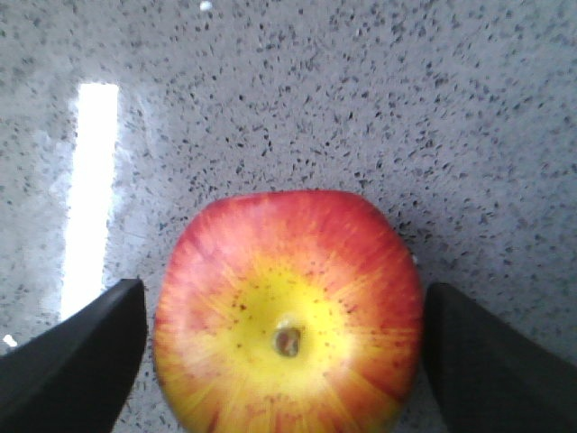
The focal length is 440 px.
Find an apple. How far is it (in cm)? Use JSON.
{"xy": [289, 319], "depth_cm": 10.0}
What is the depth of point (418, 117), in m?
0.168
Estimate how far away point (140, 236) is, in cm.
17.0
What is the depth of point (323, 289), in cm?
10.1
